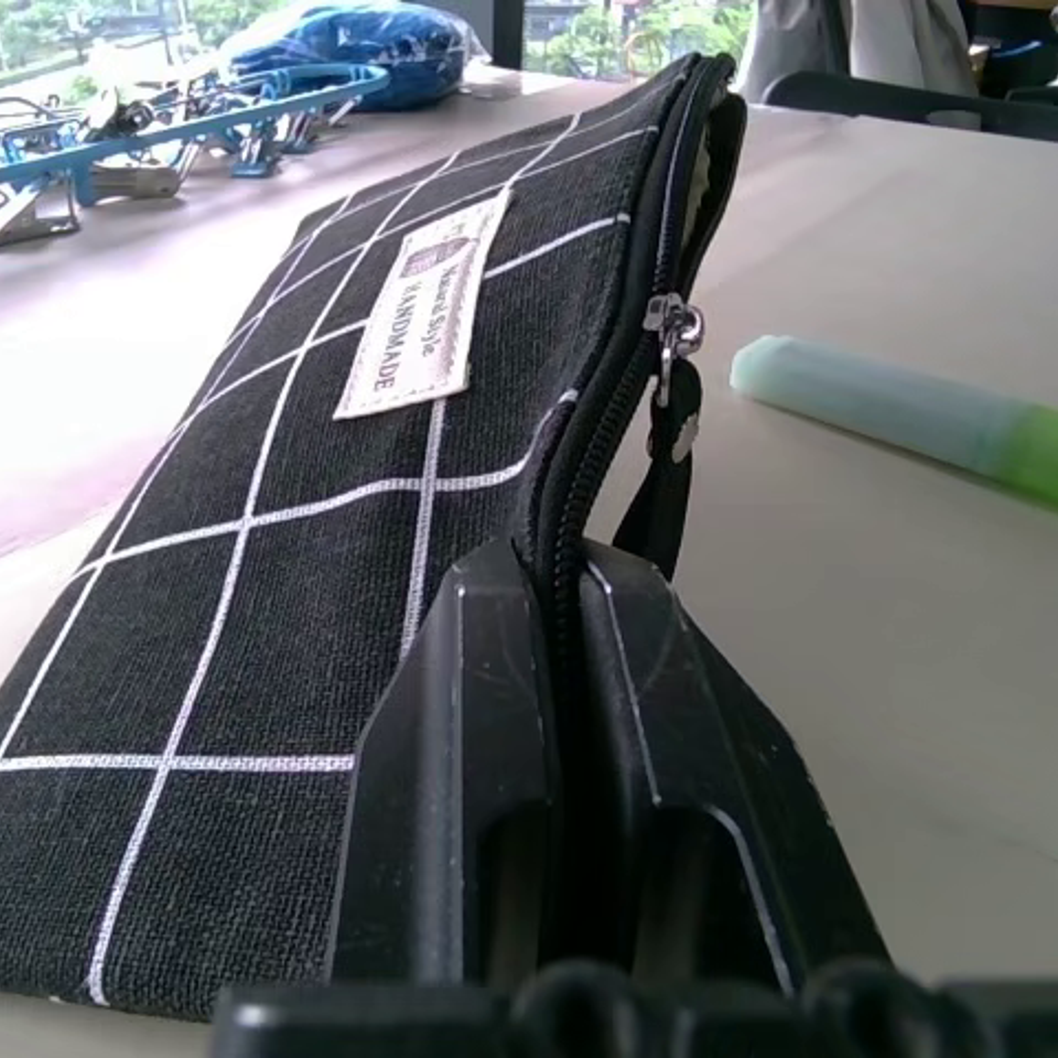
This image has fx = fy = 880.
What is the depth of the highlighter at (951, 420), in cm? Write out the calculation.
Real size ≈ 2.1 cm
Edges: (941, 462), (962, 383)
Size in pixels = √((962 - 941)² + (462 - 383)²) = 82 px
Depth = focal length × real size / size in pixels = 880 × 2.1 / 82 = 22.5 cm
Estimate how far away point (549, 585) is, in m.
0.088
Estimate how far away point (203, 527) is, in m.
0.150
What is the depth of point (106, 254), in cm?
38.8
